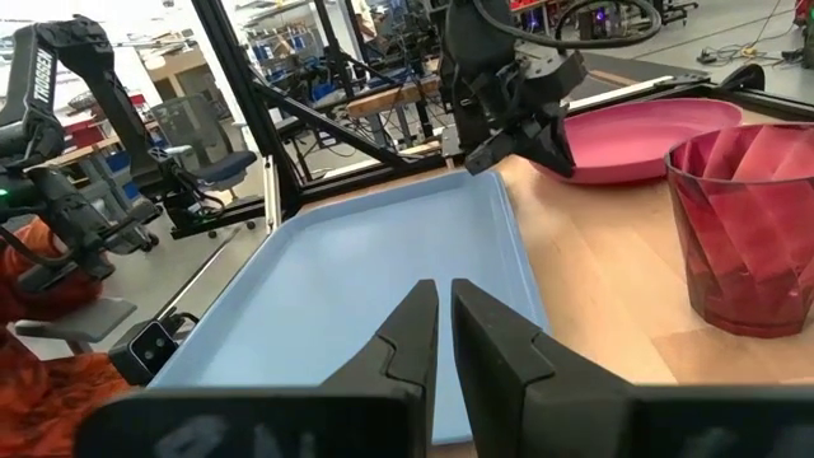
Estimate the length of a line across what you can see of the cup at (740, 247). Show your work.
Physical size ~ 13.4 cm
Edges: (740, 126), (740, 333)
Size in the image = 333 - 126 = 207 px
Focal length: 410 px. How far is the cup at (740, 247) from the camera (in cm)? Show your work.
Depth = focal length * physical size / size in the image = 410 * 13.4 / 207 = 26.5 cm
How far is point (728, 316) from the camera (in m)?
0.26
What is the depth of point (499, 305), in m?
0.09
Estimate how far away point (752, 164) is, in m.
0.27
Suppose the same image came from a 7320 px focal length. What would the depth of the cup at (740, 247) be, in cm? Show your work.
Depth = focal length * physical size / size in the image = 7320 * 13.4 / 207 = 473.9 cm
